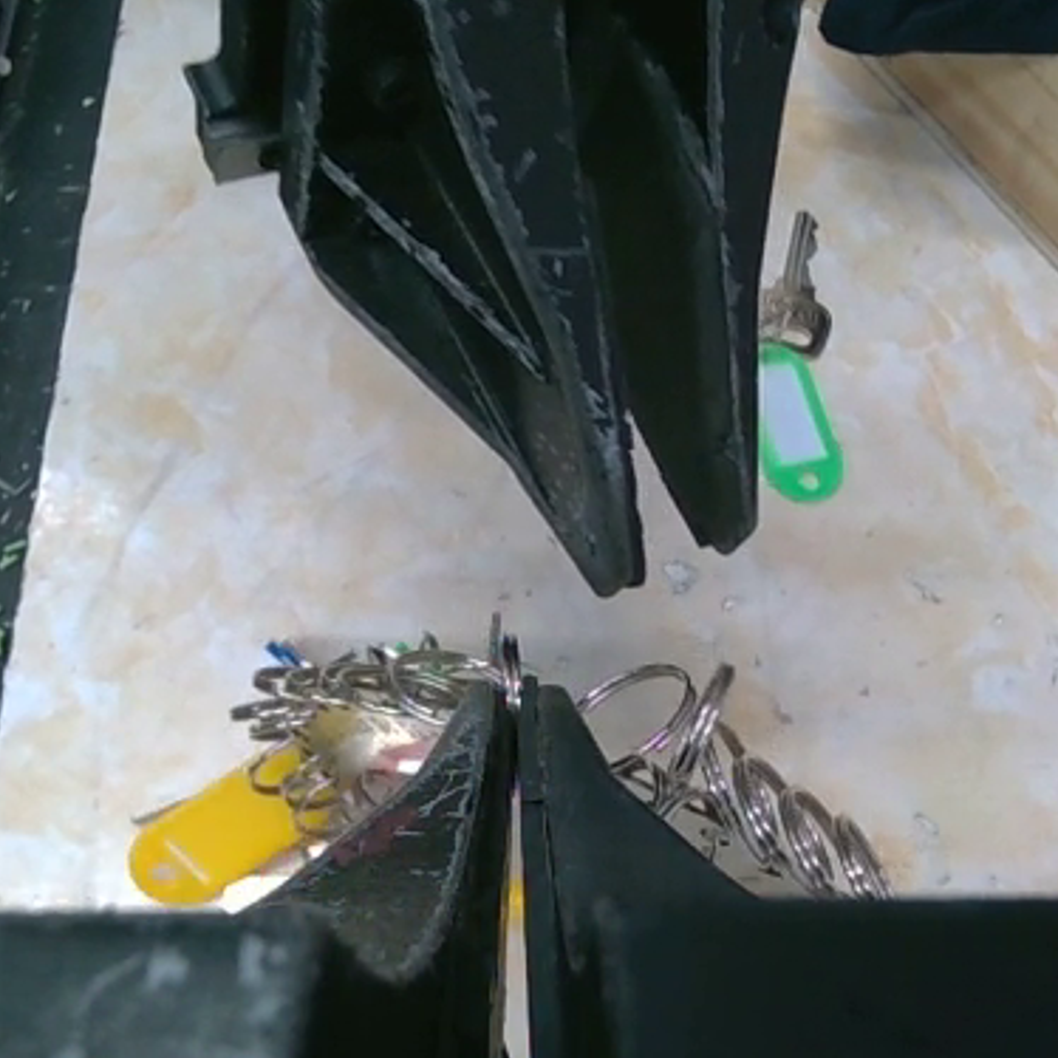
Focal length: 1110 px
1. Sweeping the gripper from the image's right edge toward its left edge, which object does it meet first, the yellow-tagged key seen at column 224, row 833 or the green tag seen at column 801, row 459?
The green tag
2. If a laser pointer held at the yellow-tagged key seen at column 224, row 833 put its dot on the green tag seen at column 801, row 459, in which direction across the image was it shining, left or right?
Right
